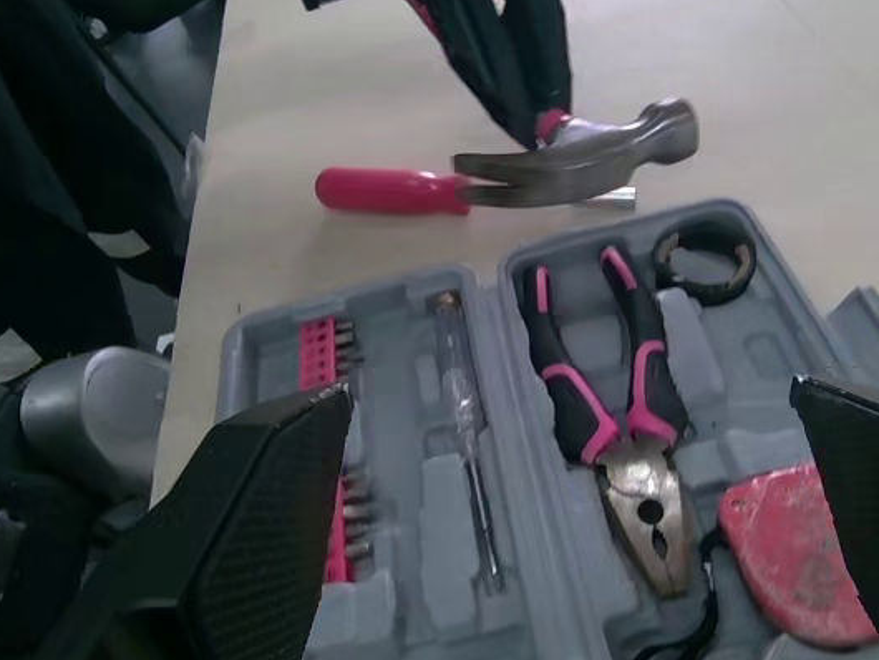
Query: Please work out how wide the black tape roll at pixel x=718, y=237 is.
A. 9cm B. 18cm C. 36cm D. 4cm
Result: D.
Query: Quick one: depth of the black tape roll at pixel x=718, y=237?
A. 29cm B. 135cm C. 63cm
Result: A.
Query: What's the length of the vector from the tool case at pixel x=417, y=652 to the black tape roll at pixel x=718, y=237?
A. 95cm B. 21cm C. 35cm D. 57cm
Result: B.
